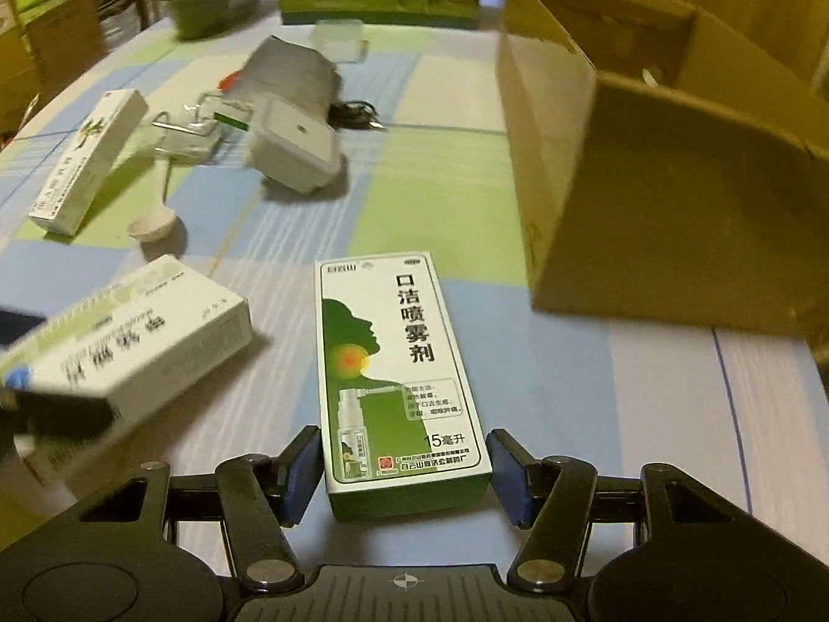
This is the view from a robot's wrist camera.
required jaw opening for the green spray box @ (404, 442): 4.8 cm
camera depth of the cardboard box @ (134, 344): 16.6 cm
farther from lens, the white spoon or the green spray box @ (404, 442): the white spoon
